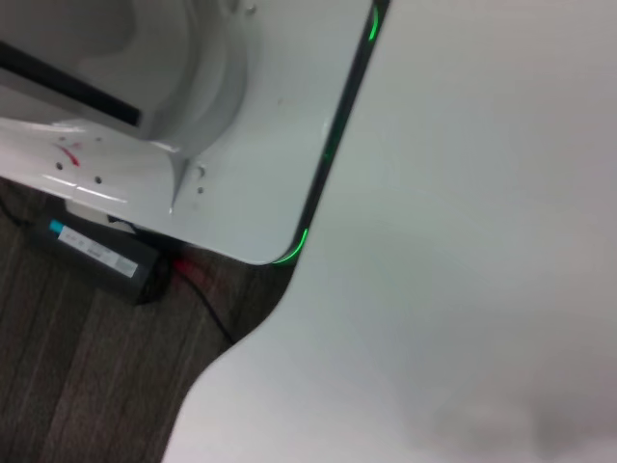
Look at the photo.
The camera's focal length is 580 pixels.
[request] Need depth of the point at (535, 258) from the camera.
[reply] Around 21.1 cm.
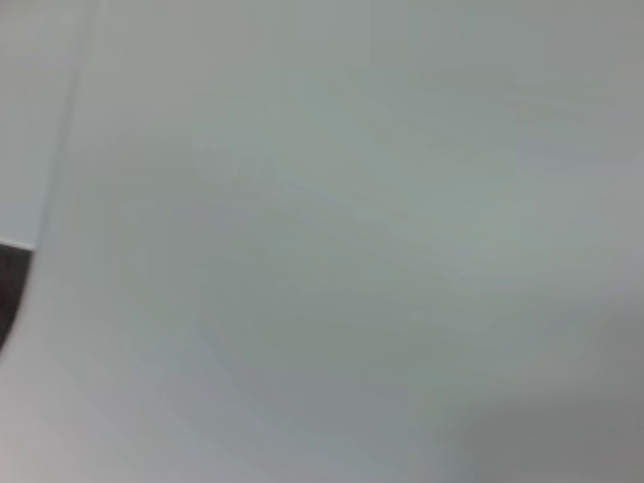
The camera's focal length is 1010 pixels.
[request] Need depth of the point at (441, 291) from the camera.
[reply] Around 18.8 cm.
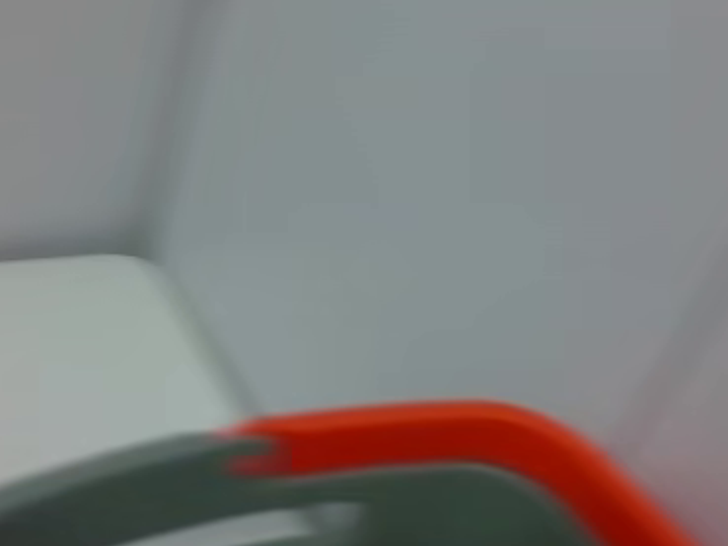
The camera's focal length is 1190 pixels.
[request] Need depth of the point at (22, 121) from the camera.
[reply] Around 68.5 cm.
